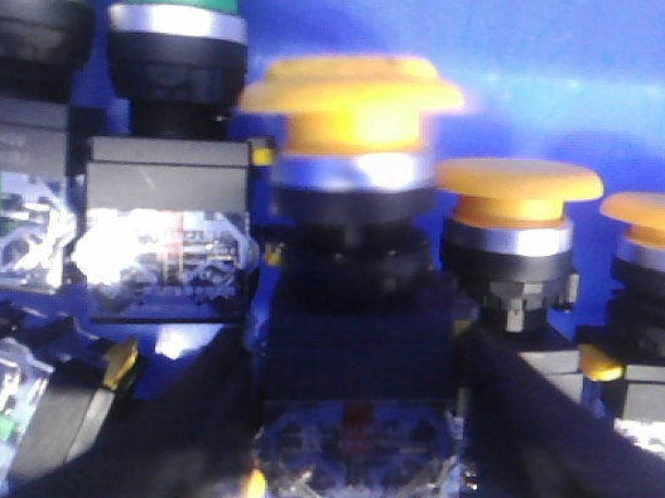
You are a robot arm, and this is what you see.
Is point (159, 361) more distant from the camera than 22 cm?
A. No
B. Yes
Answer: A
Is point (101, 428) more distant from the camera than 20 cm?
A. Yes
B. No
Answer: B
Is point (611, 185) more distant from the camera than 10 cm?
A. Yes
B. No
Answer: A
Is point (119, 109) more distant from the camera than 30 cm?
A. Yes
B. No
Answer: B
